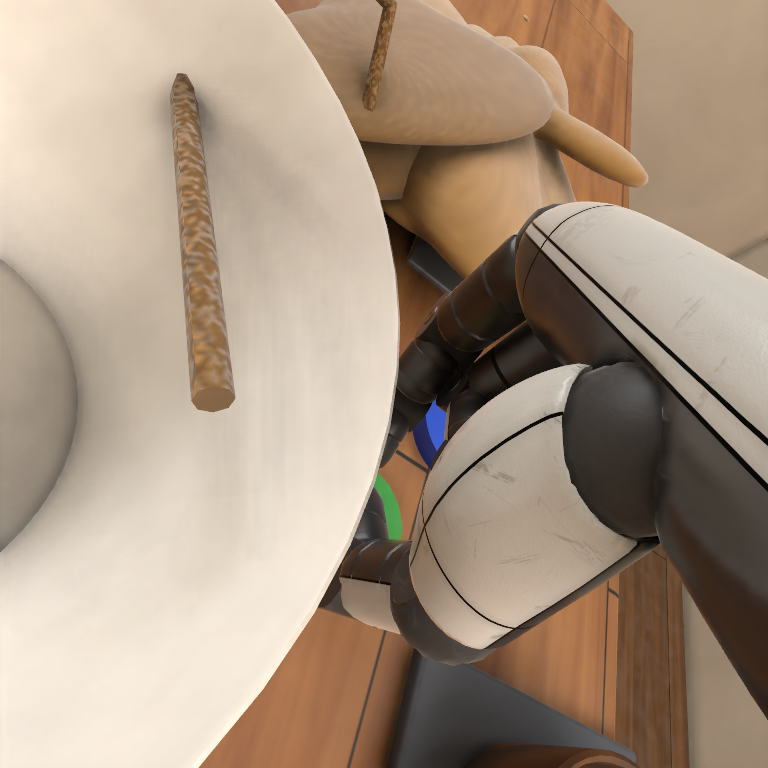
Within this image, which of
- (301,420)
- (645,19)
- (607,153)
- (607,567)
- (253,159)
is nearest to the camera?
(607,567)

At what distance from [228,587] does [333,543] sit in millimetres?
23

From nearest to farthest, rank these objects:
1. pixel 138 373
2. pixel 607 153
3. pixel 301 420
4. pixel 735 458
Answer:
pixel 735 458 → pixel 301 420 → pixel 138 373 → pixel 607 153

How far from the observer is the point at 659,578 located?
63.54 inches

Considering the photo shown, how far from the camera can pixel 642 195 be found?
7.112ft

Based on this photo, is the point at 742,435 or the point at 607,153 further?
the point at 607,153

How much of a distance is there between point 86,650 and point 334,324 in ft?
0.29

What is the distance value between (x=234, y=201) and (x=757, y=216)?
2447 mm

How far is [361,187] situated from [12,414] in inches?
5.59

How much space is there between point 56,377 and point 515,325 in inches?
6.47

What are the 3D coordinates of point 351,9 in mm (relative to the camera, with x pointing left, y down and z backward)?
(19, -214, -334)

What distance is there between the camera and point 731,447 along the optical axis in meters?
0.08

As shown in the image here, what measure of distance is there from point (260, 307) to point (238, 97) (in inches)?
2.48

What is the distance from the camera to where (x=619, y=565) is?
4.23 inches

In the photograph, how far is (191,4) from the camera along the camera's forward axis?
0.550 feet

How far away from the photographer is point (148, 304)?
0.645 ft

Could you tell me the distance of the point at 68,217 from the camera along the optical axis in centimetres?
20.3

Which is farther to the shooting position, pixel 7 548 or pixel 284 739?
pixel 284 739

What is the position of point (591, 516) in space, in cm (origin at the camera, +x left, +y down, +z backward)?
(-3.6, 2.3, -10.0)

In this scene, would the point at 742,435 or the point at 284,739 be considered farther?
the point at 284,739

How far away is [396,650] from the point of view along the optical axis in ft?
0.82

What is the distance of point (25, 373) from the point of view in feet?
0.67

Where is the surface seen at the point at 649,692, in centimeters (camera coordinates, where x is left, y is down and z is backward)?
(-64.2, 74.6, -140.9)
